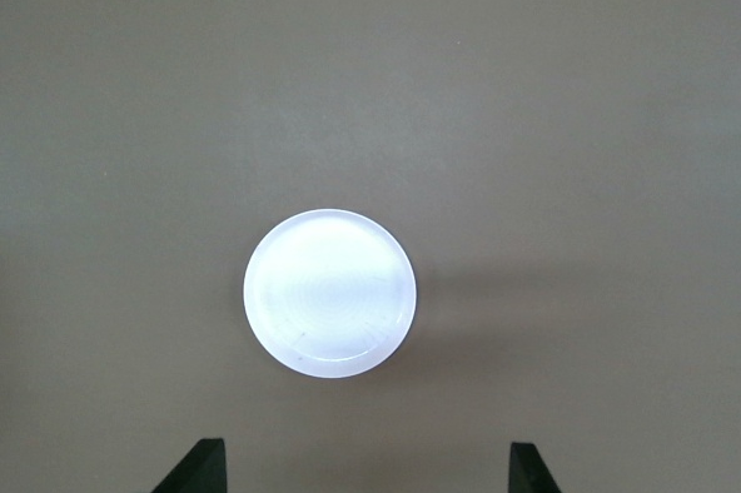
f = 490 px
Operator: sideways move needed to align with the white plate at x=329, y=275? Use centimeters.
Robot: Left: 6.7 centimeters.
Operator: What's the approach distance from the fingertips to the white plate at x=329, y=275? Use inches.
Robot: 14.8 inches.
